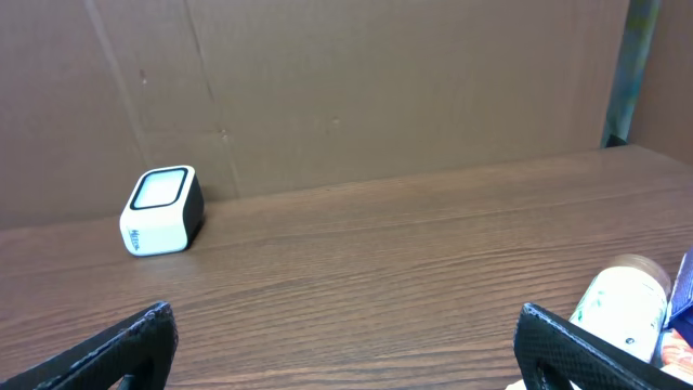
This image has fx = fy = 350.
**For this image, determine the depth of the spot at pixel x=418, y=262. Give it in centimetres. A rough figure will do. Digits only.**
41

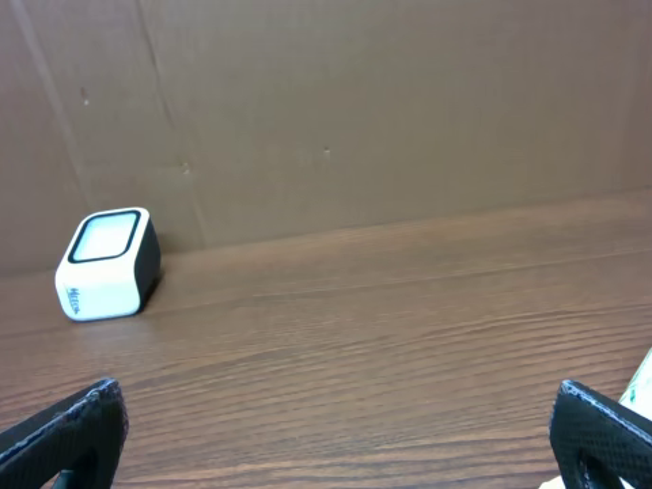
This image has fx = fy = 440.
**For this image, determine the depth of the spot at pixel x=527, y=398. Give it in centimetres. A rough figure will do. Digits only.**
32

